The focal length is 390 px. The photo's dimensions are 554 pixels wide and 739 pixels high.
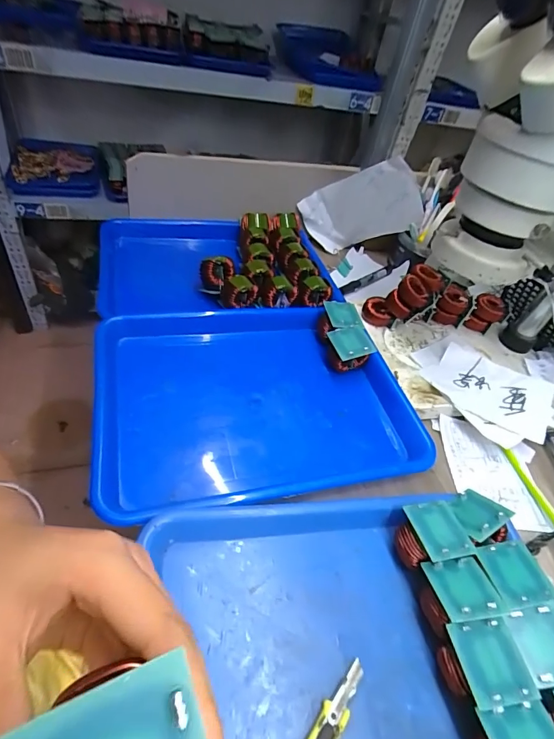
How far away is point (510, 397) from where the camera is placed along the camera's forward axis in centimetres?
47.6

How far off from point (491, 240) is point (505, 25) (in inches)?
6.66

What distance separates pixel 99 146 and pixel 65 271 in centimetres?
49.0

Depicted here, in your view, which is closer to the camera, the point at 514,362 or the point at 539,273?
the point at 539,273

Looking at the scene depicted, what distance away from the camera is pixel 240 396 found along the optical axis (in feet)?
1.472

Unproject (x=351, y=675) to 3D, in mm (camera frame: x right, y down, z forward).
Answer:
(52, 216, 281)

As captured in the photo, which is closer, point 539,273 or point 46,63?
point 539,273

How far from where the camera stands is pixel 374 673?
29.1 cm

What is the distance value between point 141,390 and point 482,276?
0.372 m

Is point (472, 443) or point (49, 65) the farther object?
point (49, 65)

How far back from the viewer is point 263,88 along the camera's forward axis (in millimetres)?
1124

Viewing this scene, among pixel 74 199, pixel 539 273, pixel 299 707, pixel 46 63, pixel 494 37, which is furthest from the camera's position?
pixel 74 199

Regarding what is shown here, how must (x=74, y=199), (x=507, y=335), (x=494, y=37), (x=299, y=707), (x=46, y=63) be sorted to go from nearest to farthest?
(x=299, y=707)
(x=494, y=37)
(x=507, y=335)
(x=46, y=63)
(x=74, y=199)

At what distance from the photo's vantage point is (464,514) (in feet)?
1.166

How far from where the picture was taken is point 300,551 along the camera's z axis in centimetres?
33.6

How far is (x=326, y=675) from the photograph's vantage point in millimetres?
282

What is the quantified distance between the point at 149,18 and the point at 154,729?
155.7cm

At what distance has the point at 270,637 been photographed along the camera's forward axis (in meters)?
0.293

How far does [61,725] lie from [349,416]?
1.243ft

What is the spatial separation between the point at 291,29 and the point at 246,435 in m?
1.500

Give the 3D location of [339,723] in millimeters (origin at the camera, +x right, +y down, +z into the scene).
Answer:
(41, 232, 261)

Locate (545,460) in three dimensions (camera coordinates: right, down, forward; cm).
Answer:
(31.4, 10.6, 46.7)

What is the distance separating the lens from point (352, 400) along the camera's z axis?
0.464 meters
